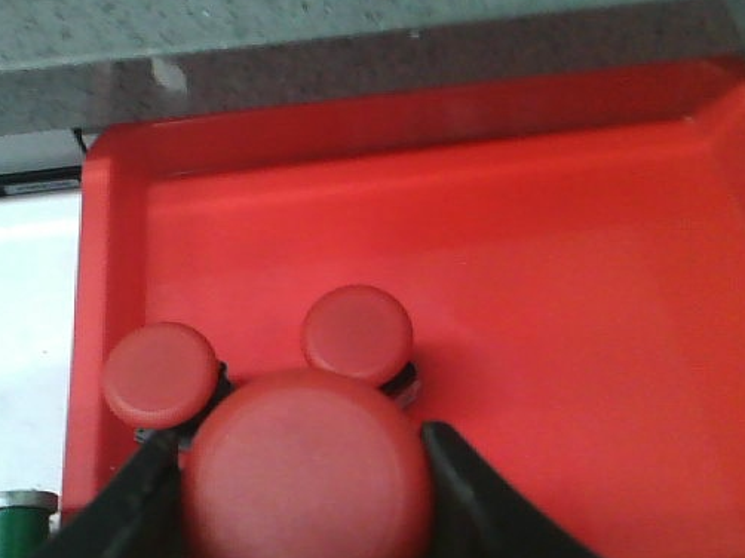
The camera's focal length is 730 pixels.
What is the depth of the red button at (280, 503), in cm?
10.0
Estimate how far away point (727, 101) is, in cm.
35.2
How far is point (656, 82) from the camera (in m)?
0.352
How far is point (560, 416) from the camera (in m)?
0.304
